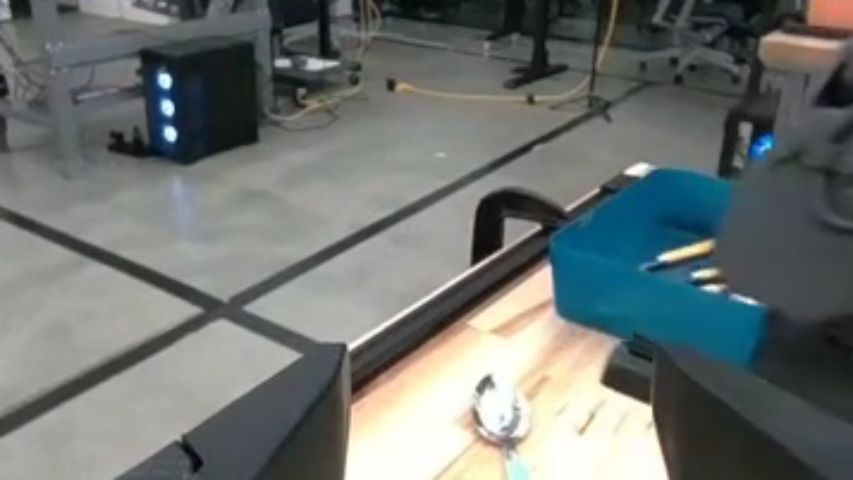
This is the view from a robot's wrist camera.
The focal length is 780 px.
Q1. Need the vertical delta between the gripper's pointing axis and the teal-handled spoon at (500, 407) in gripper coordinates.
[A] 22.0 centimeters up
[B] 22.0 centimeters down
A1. B

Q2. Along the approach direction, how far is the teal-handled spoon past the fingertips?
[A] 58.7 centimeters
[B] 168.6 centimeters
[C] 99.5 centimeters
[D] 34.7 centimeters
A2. D

